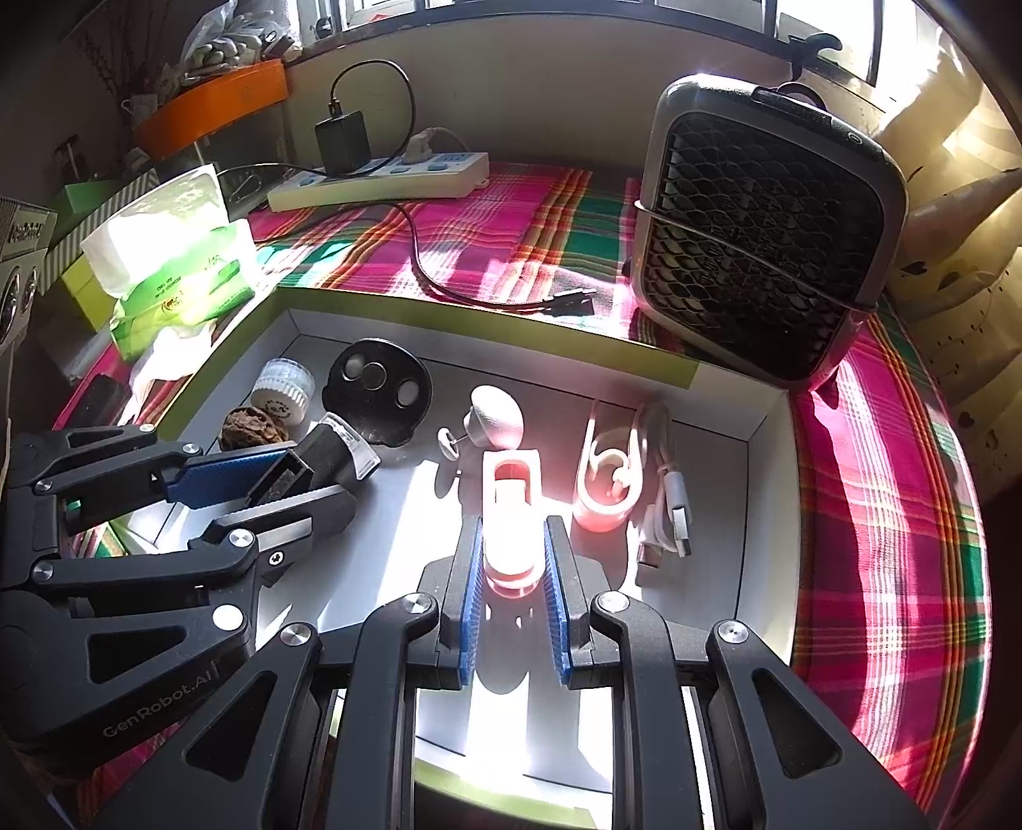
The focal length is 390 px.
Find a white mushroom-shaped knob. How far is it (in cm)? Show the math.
Pixel: (494, 414)
Endpoints: (473, 391), (483, 448)
Apparent size = sqrt((483 - 473)^2 + (448 - 391)^2) = 58 px
Physical size ≈ 2.0 cm
Depth = focal length * physical size / apparent size = 390 * 2.0 / 58 = 13.4 cm
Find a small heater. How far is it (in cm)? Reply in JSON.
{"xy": [766, 230], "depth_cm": 11.3}
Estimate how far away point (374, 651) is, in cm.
6.3
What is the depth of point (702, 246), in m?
0.138
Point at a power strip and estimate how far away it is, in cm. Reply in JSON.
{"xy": [382, 178], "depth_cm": 30.3}
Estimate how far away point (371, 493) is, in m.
0.142
